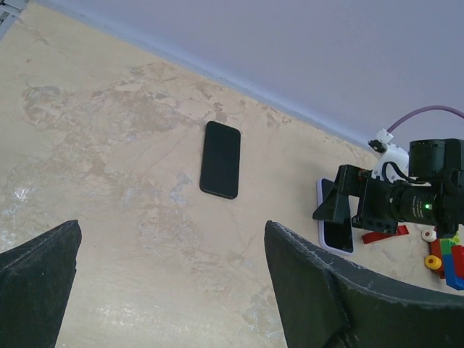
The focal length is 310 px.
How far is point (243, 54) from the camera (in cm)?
61.9
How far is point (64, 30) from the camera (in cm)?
56.0
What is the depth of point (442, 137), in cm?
72.0
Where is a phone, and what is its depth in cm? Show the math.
Position in the image: (219, 179)
Edge pixels: (202, 158), (239, 162)
Span in the image = sqrt((239 - 202)^2 + (162 - 158)^2) = 37 px
Actual span ≈ 7.1 cm
Depth = focal length * actual span / span in the image = 310 * 7.1 / 37 = 59.5 cm
